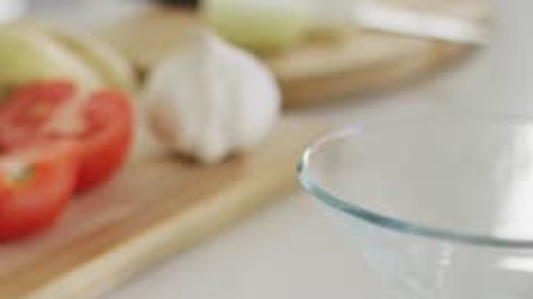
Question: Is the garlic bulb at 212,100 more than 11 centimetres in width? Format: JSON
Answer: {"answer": false}

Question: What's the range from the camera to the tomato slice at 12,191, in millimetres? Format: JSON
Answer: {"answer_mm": 828}

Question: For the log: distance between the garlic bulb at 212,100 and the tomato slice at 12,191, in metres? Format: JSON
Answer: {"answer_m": 0.127}

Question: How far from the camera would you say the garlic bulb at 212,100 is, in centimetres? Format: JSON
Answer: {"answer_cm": 90.7}

